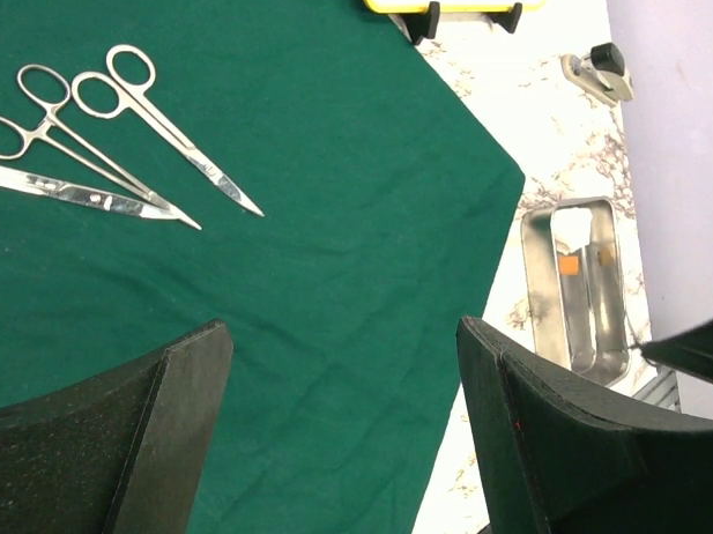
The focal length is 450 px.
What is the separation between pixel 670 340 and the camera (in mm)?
453

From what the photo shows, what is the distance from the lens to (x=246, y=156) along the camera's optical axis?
33.0 cm

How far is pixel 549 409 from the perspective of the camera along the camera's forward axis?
0.253ft

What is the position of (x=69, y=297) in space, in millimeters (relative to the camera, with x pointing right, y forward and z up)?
(-165, 261, -18)

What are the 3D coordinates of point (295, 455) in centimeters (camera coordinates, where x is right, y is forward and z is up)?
(-4.6, 33.8, -14.2)

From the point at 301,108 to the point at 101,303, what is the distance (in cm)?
20.3

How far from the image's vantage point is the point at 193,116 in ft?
1.013

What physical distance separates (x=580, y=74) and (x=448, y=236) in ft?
1.180

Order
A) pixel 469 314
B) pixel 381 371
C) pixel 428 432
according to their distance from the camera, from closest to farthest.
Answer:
1. pixel 381 371
2. pixel 428 432
3. pixel 469 314

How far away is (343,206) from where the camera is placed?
0.379m

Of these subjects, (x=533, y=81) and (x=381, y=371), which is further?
(x=533, y=81)

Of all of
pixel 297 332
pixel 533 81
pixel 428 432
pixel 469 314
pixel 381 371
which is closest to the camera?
pixel 297 332

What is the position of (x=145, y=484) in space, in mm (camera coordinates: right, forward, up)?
(-42, 90, -44)

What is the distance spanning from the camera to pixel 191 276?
30.2cm

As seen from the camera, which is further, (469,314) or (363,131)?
(469,314)

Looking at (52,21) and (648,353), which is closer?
(52,21)

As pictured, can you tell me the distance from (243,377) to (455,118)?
33.3 cm

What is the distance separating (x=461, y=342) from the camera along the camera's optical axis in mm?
144

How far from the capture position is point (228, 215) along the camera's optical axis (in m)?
0.319

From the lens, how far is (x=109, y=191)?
276mm

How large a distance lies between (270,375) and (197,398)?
0.717ft

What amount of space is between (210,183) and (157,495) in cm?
24.9

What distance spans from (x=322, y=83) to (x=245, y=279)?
173mm
